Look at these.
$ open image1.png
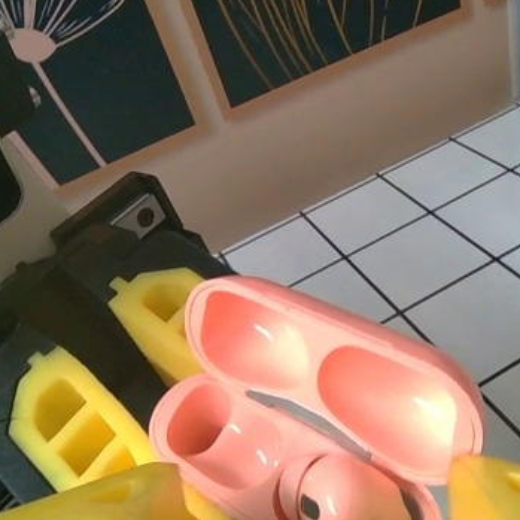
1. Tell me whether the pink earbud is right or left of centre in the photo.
Right
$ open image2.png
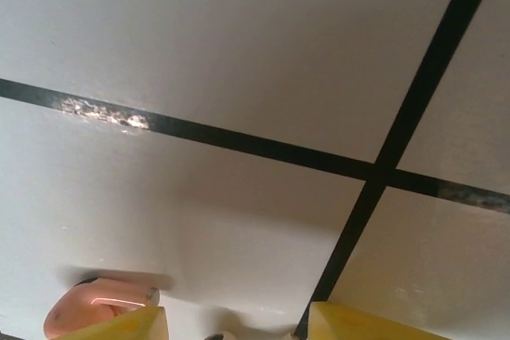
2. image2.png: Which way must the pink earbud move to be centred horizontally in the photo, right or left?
Right
